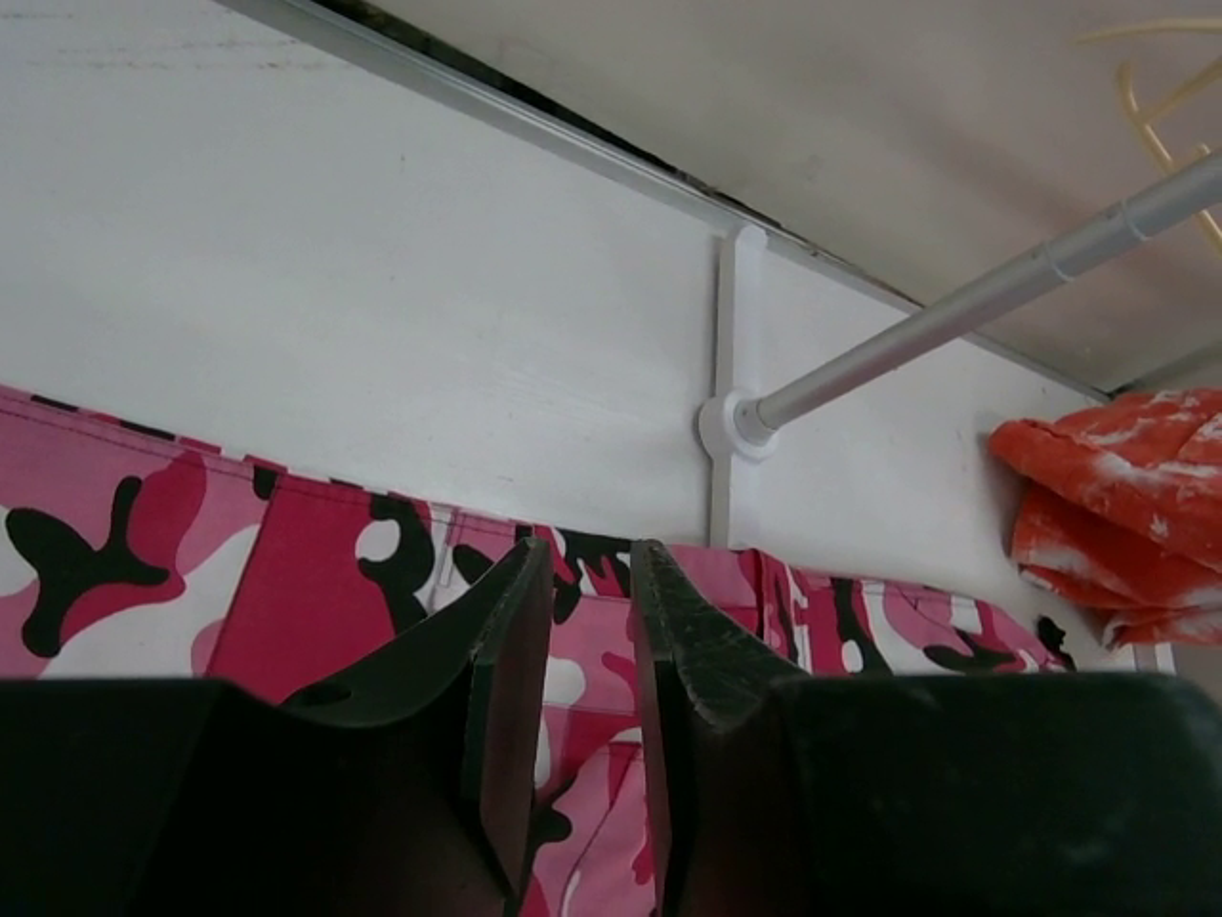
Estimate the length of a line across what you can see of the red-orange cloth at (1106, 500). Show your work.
Real span ≈ 22.1 cm
Edges: (1105, 407), (1109, 642)
Span in pixels = sqrt((1109 - 1105)^2 + (642 - 407)^2) = 235 px
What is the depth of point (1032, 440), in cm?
67.4
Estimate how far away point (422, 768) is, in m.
0.059
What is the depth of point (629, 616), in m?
0.465
